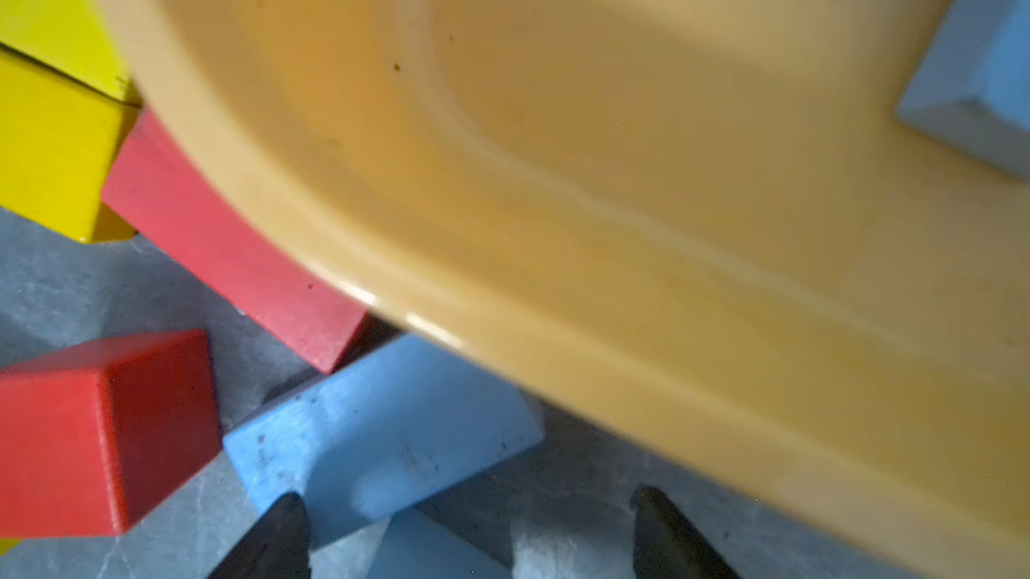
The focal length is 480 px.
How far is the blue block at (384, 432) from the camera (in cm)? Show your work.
True size ≈ 2.8 cm
Endpoints: (351, 364), (418, 501)
Apparent size = √((418 - 351)² + (501 - 364)²) = 153 px
Distance = focal length · true size / apparent size = 480 · 2.8 / 153 = 8.8 cm
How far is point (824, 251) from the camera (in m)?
0.09
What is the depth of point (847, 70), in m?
0.09
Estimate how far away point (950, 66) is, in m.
0.08
